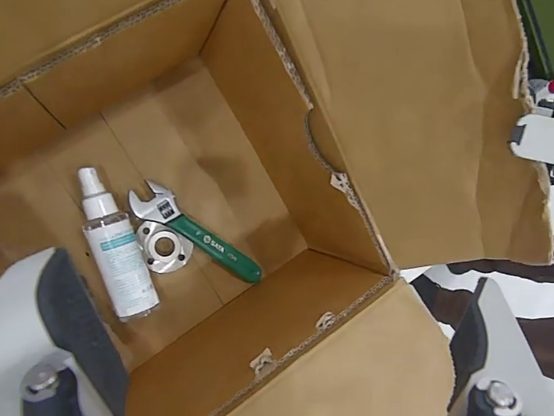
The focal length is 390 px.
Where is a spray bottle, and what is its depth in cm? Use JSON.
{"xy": [116, 261], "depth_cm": 33.9}
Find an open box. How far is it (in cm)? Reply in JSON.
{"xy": [277, 95], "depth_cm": 28.8}
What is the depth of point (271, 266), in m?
0.421
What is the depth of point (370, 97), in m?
0.246
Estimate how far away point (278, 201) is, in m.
0.414
